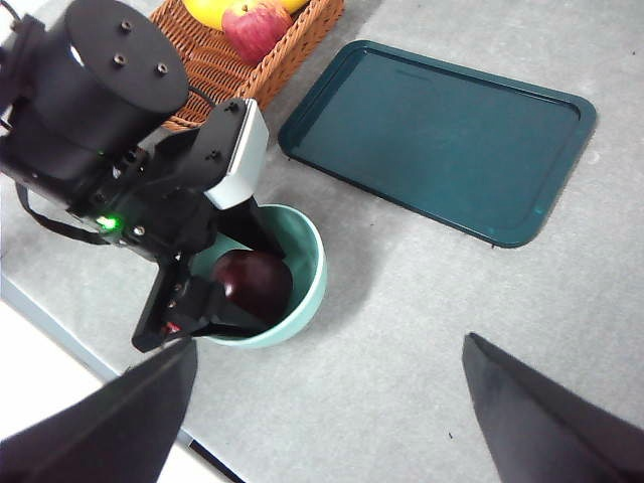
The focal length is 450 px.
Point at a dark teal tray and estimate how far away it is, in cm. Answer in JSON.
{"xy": [443, 136], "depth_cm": 43.1}
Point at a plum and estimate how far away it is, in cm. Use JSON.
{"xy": [253, 283], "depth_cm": 32.4}
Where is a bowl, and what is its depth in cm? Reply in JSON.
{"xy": [309, 253], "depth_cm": 36.9}
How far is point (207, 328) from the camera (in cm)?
29.6
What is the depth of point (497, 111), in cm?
42.9
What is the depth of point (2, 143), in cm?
21.4
